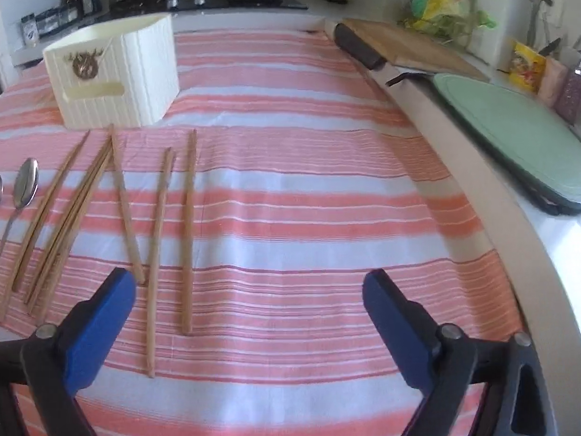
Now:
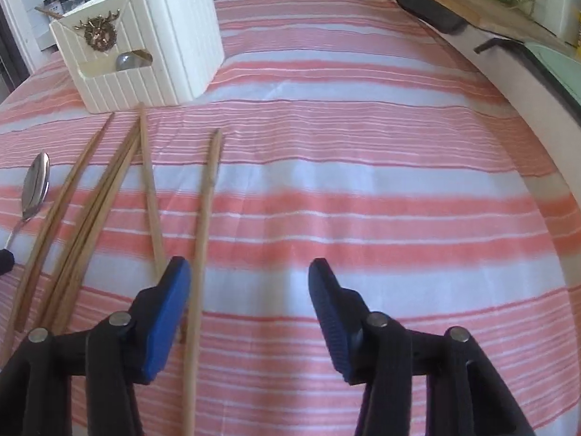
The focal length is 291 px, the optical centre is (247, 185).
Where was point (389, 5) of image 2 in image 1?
[328, 43]
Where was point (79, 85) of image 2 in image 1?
[62, 105]
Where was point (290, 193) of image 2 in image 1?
[221, 191]
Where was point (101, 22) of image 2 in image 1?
[87, 57]
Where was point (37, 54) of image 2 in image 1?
[10, 70]
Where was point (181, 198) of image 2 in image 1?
[144, 194]
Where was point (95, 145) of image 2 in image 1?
[76, 155]
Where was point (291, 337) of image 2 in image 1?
[220, 278]
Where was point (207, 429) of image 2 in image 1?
[162, 344]
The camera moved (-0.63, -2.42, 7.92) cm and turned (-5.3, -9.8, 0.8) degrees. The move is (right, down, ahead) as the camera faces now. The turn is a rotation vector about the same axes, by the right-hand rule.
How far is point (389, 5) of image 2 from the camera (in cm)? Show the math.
Match in image 1: (328, 43)
Lens distortion: too large to triangulate
Depth by eye ~ 47.5 cm
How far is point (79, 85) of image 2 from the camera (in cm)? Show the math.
Match in image 1: (62, 105)
Lens distortion: too large to triangulate
Depth by eye ~ 27.4 cm
